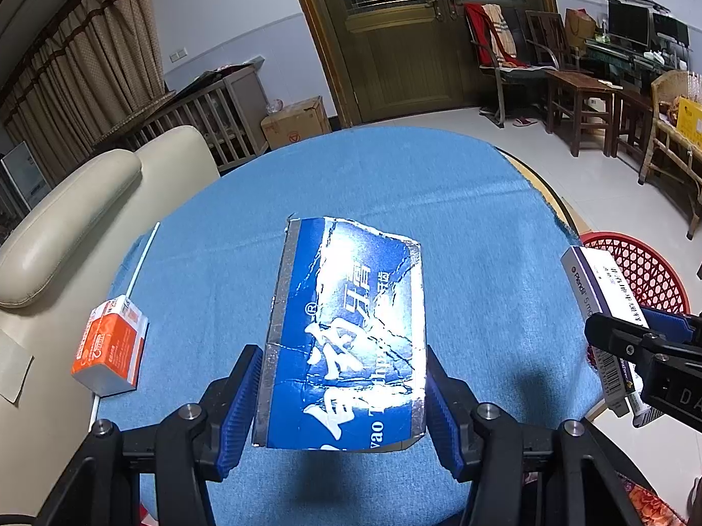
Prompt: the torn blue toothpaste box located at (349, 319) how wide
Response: The torn blue toothpaste box located at (349, 319): about 54 millimeters.

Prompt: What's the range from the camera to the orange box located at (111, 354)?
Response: It's roughly 329 millimeters from the lens.

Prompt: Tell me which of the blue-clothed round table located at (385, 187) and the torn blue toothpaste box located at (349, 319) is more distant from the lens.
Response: The blue-clothed round table, by depth.

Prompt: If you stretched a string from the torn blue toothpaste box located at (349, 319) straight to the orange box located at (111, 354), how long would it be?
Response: My estimate is 390 millimeters.

